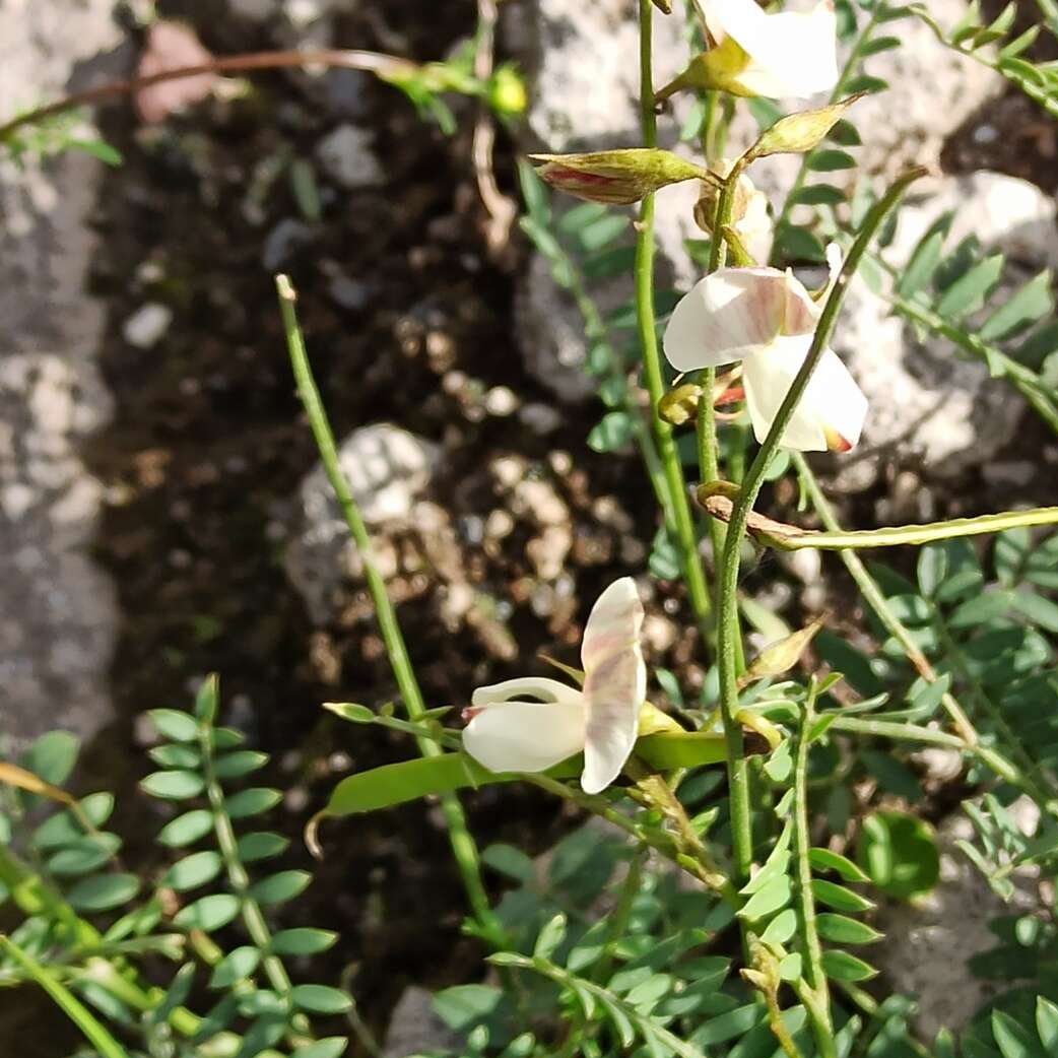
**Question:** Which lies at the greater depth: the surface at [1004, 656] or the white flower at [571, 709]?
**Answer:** surface at [1004, 656]

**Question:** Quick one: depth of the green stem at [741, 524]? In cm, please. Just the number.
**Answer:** 17.4

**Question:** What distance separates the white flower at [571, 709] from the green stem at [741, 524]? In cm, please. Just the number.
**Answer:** 2.1

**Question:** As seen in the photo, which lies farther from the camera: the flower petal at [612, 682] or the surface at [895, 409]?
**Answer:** surface at [895, 409]

